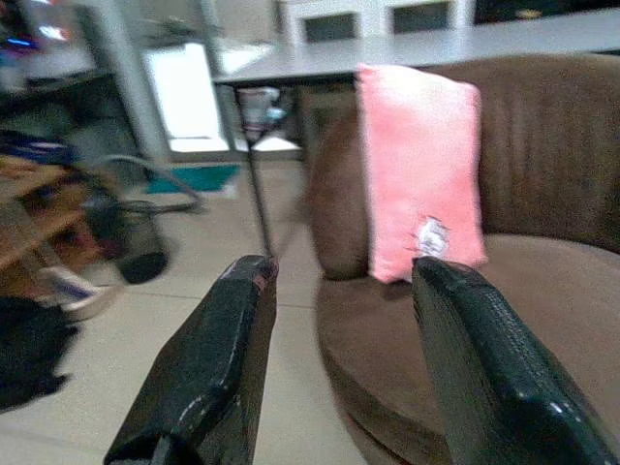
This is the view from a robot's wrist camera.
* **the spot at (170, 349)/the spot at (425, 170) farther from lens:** The spot at (425, 170).
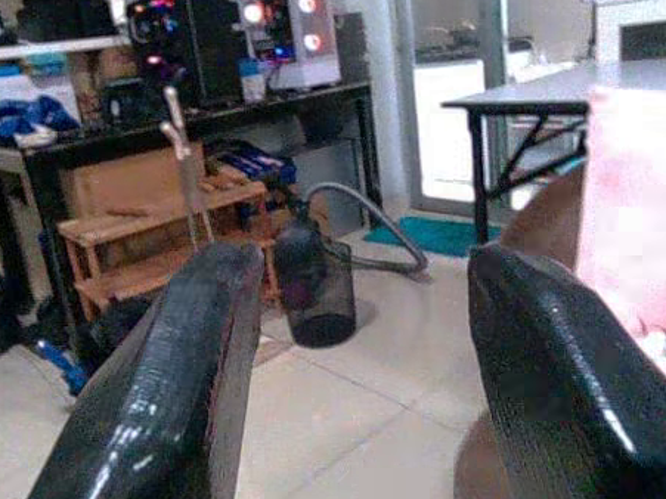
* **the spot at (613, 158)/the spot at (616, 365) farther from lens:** The spot at (613, 158).
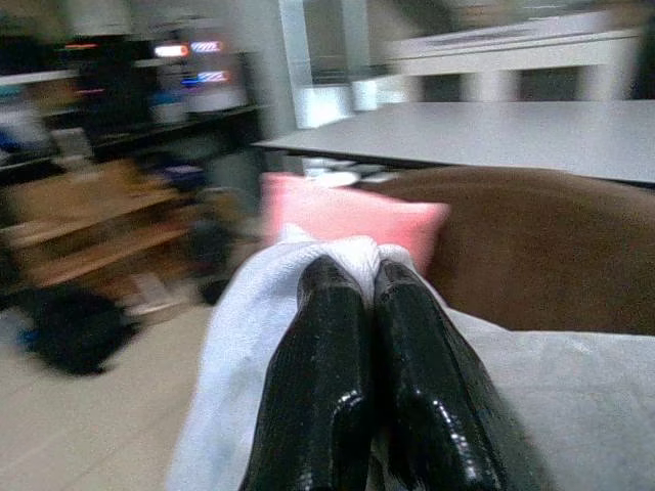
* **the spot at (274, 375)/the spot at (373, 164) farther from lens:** The spot at (373, 164).
